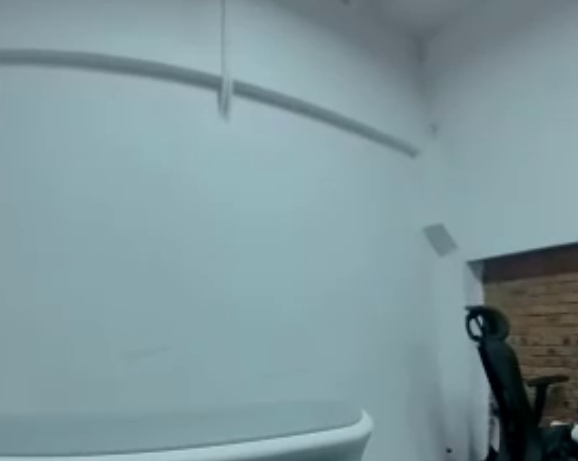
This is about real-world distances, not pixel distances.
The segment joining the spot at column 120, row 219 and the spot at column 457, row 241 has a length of 173.3 centimeters.
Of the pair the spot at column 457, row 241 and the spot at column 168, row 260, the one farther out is the spot at column 457, row 241.
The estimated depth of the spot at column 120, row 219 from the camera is 104.9 centimeters.
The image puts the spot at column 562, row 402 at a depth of 119.9 centimeters.
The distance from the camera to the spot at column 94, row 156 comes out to 106.6 centimeters.
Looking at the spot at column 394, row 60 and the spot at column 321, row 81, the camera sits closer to the spot at column 321, row 81.
